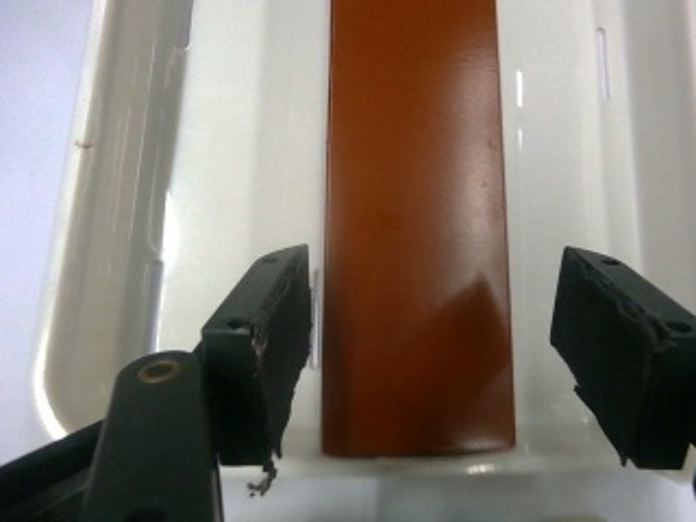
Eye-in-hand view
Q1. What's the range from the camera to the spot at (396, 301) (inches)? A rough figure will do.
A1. 5 in

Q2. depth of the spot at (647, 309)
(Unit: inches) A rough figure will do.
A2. 3 in

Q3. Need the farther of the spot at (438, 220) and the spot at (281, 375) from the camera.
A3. the spot at (438, 220)

